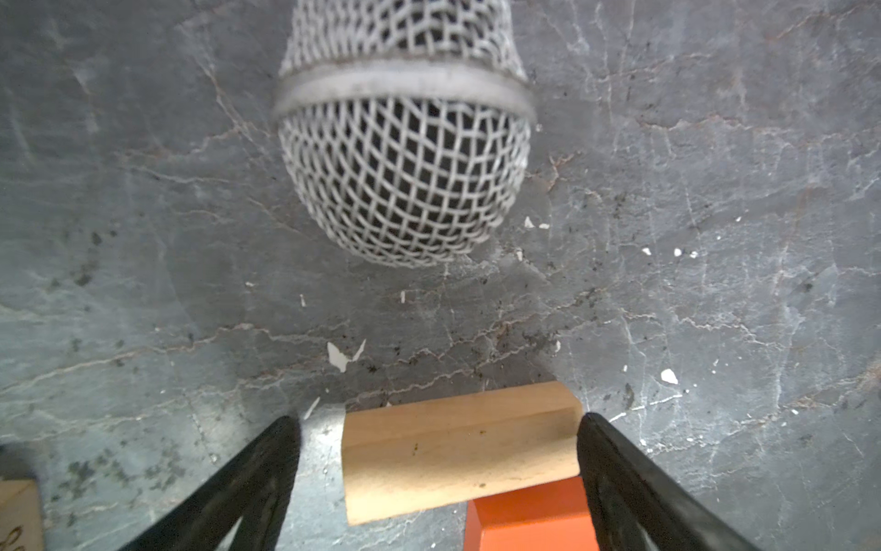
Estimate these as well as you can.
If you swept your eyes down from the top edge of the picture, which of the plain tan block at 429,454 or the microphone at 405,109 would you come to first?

The microphone.

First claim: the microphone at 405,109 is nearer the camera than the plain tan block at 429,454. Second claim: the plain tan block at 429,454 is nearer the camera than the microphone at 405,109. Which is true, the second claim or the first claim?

The first claim.

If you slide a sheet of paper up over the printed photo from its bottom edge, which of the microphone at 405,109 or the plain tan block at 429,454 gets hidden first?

The plain tan block.

